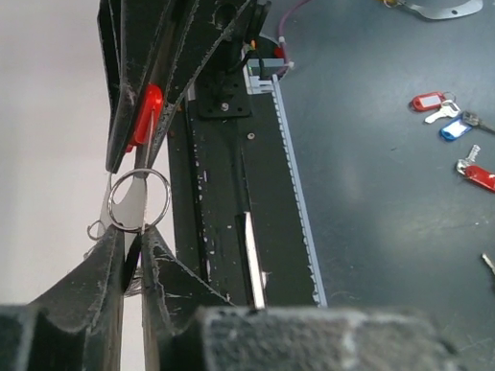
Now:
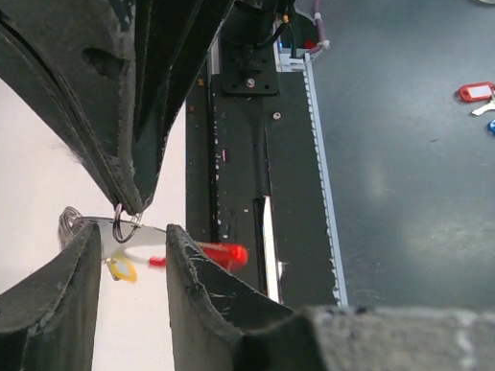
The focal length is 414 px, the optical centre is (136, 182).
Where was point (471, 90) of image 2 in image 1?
[423, 100]
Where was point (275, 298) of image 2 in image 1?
[262, 306]
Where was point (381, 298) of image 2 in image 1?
[356, 298]
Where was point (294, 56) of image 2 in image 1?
[262, 77]
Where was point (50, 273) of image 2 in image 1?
on the gripper
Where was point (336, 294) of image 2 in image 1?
[316, 298]
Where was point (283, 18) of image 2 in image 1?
[250, 44]
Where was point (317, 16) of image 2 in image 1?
[281, 40]
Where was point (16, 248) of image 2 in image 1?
[19, 279]
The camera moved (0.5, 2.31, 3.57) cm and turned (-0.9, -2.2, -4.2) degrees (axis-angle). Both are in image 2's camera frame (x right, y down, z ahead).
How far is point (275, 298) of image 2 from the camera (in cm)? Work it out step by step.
In image 1: (262, 306)
Lens distortion: small
Without the rotation = (262, 306) rotated by (0.9, 2.2, 4.2) degrees = (270, 310)
Parallax in y = 310 − 298 = 12 px
Pixels from centre = 310 − 182 = 128 px
Depth = (focal length × move down − pixels from centre × move ahead) ÷ parallax = (414 × 2.31 − 128 × 3.57) ÷ 12 = (956.34 − 456.96) ÷ 12 = 499.38 ÷ 12 = 41.6 cm
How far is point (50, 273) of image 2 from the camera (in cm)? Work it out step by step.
In image 1: it moves with the camera, so can't triangulate
Depth ≈ 9.7 cm
